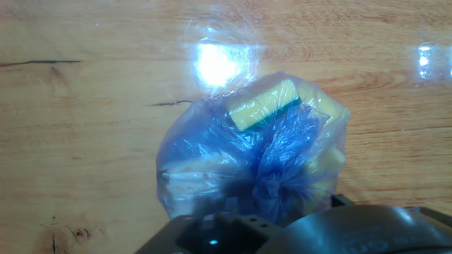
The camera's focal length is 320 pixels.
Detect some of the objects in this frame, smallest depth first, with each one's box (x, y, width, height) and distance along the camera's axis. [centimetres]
- blue plastic bag: [157, 73, 193, 151], 31.5 cm
- yellow green sponge: [225, 79, 76, 52], 31.7 cm

